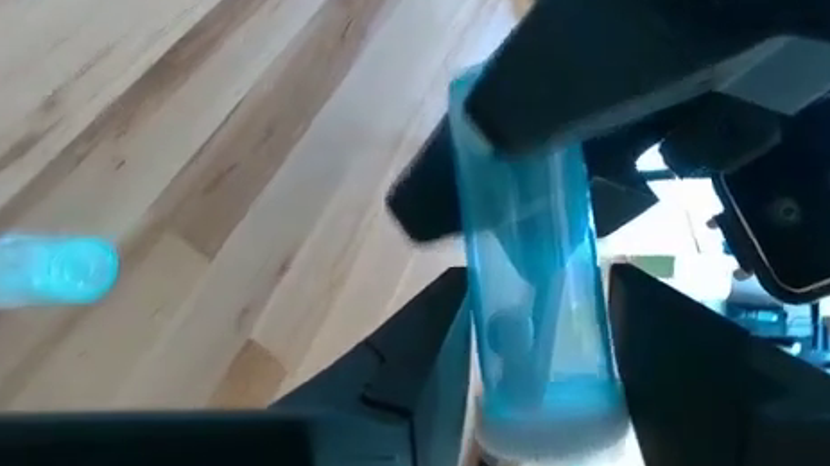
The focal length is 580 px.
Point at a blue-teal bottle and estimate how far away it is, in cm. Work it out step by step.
Location: (25, 269)
Edge pixels: (42, 235), (42, 305)
Apparent span = 305 - 235 = 70 px
Actual span ≈ 2.4 cm
Distance = focal length × actual span / apparent span = 580 × 2.4 / 70 = 19.9 cm
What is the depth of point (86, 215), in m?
0.257
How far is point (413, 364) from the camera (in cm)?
6.7
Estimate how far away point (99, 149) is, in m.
0.262
